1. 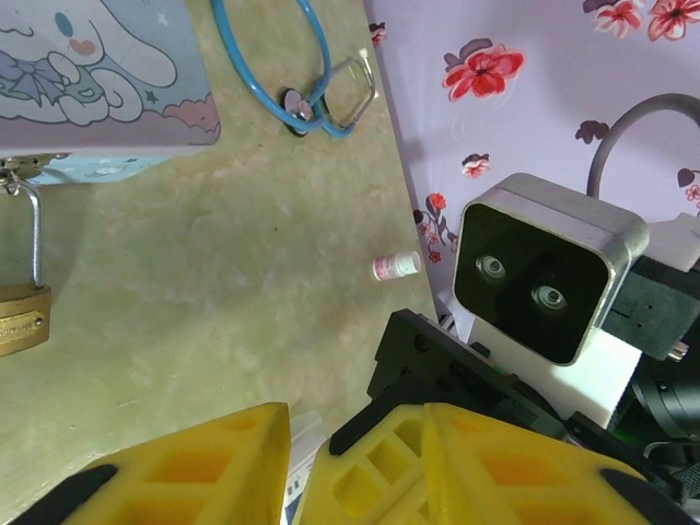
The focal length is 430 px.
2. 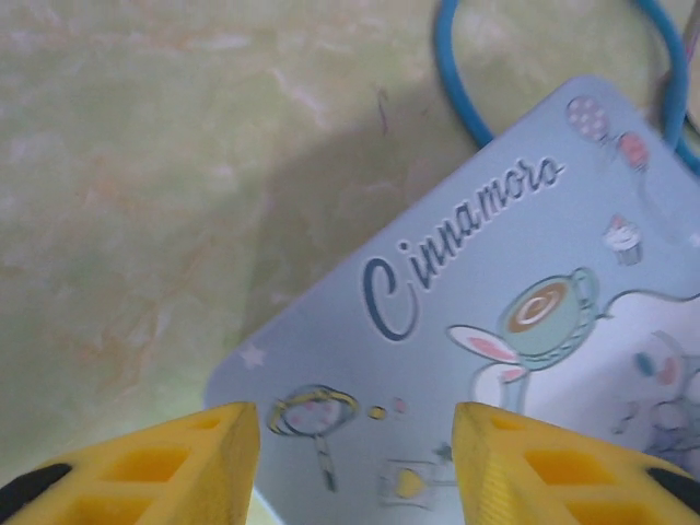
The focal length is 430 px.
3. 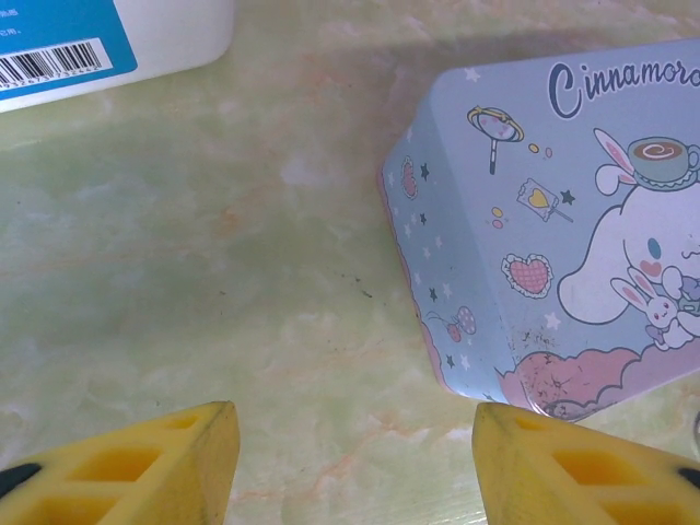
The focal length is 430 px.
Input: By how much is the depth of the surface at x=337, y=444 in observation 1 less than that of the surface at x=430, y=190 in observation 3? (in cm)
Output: 4.6
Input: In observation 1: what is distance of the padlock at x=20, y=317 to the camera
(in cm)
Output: 17.4
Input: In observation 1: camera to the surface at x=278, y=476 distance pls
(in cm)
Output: 8.7
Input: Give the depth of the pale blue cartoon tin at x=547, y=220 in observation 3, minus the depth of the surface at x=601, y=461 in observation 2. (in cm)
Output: 8.5
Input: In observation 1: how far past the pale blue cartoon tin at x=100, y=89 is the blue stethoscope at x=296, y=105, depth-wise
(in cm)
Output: 24.5
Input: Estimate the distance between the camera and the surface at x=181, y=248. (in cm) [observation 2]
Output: 18.4
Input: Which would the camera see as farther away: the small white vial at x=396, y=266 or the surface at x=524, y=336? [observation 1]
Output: small white vial at x=396, y=266
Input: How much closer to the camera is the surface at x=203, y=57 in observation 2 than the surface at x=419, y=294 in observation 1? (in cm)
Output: 42.0
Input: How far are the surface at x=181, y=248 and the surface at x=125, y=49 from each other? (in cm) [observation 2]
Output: 10.0
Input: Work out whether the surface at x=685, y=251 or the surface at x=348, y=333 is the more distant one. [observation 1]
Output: surface at x=348, y=333
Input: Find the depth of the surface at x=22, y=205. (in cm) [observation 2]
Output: 17.5
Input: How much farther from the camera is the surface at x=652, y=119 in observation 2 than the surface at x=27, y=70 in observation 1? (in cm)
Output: 11.2
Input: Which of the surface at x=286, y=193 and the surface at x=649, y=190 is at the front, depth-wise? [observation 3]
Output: surface at x=649, y=190
